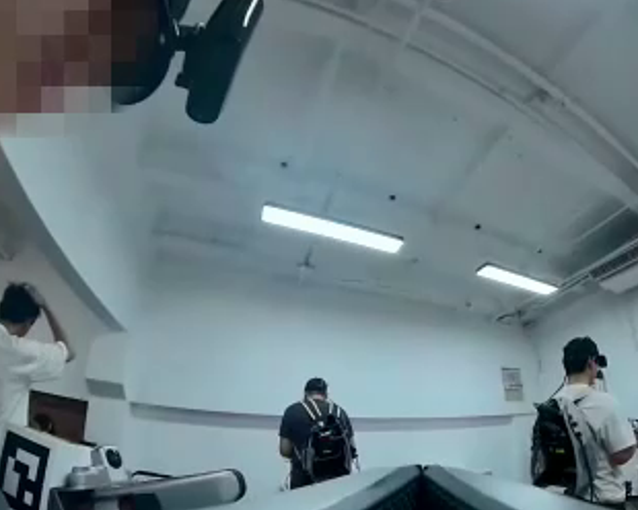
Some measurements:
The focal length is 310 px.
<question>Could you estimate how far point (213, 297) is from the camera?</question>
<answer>343.8 cm</answer>
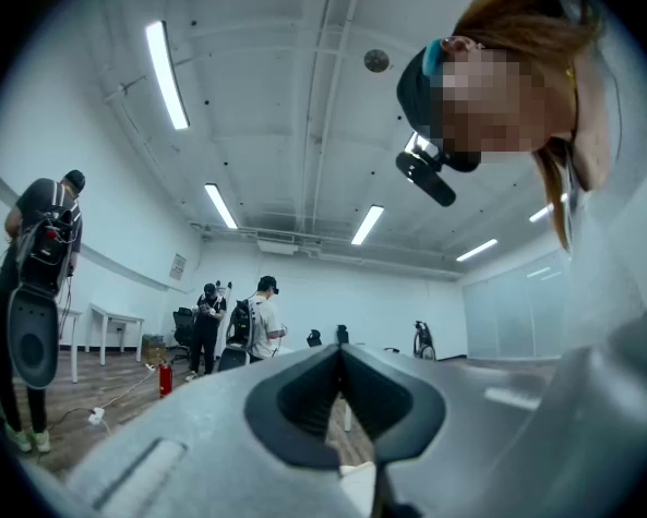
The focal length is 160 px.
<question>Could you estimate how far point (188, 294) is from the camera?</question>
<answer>327.5 cm</answer>
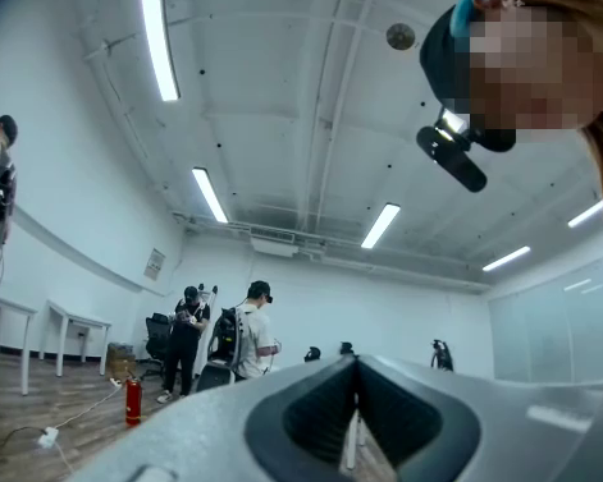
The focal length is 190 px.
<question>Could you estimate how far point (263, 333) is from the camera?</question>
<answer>134.3 cm</answer>
